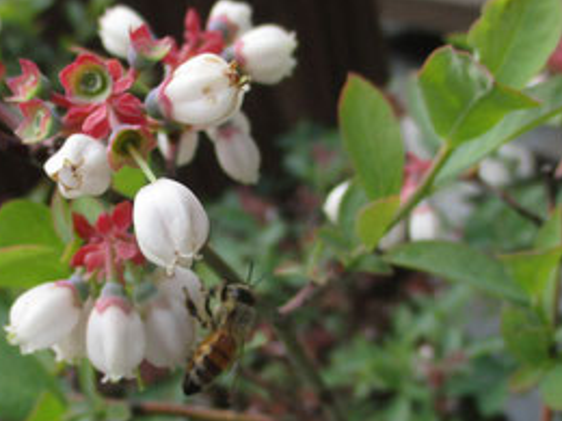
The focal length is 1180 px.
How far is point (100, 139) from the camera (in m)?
0.126
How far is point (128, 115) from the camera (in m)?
0.127
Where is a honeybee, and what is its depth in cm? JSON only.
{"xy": [221, 335], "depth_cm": 14.7}
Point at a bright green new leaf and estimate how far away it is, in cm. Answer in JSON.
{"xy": [524, 119], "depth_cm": 14.4}
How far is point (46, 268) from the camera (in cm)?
13.7
